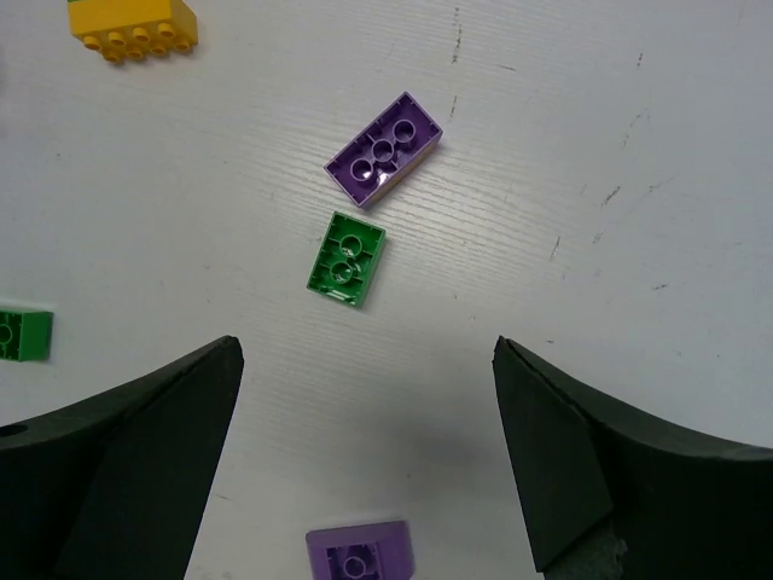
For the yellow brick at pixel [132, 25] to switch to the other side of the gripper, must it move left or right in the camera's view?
right
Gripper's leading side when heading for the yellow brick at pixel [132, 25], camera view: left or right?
left
